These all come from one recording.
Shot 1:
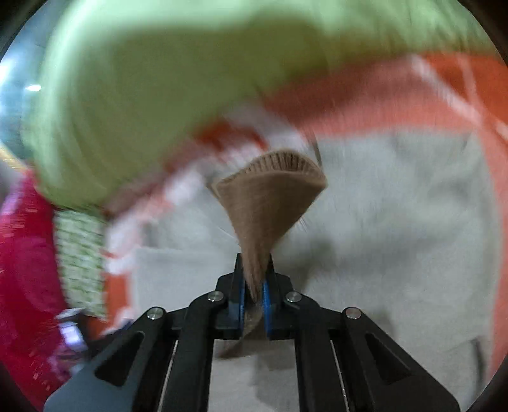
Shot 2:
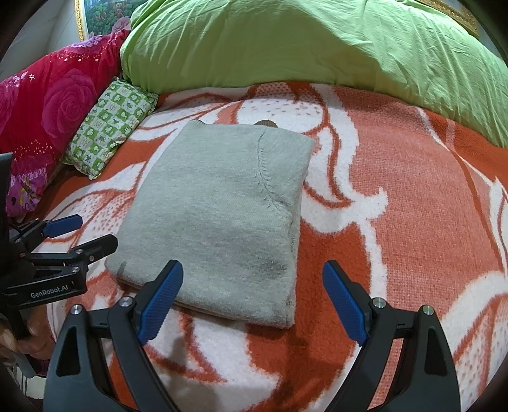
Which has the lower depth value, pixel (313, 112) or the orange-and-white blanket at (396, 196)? the orange-and-white blanket at (396, 196)
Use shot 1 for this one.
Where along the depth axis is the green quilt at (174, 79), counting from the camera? around 180 mm
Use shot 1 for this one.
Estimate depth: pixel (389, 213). around 151 mm
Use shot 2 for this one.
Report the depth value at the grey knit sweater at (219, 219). around 197 mm
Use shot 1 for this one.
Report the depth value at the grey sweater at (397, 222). around 144 mm
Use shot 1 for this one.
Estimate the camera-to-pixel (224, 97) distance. around 218 mm
